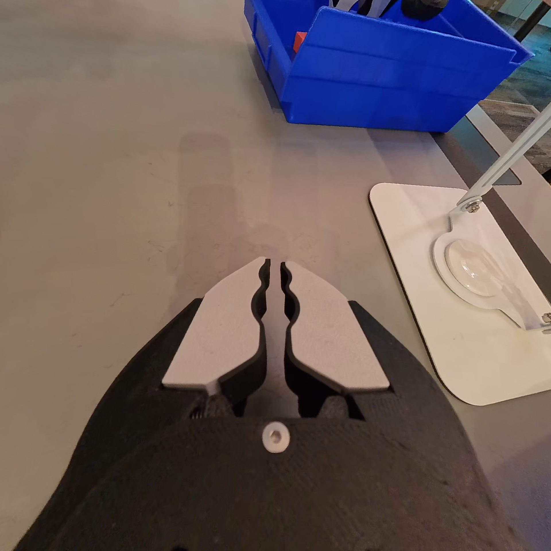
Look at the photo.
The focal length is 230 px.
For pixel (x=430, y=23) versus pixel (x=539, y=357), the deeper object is pixel (x=430, y=23).
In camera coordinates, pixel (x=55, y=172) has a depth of 18.6 cm.
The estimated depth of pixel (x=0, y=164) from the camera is 17.8 cm.
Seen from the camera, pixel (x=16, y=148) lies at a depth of 18.7 cm.
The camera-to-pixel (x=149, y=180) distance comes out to 20.2 cm.
